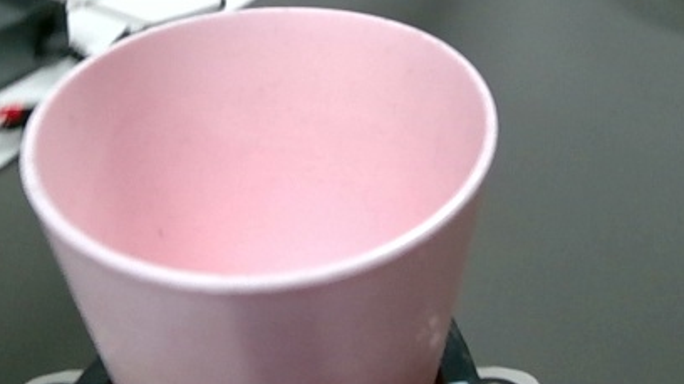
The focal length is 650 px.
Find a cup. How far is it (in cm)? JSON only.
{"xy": [252, 181], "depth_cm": 14.2}
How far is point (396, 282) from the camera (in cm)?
7.8
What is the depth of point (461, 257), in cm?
9.3
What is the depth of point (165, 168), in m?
0.127
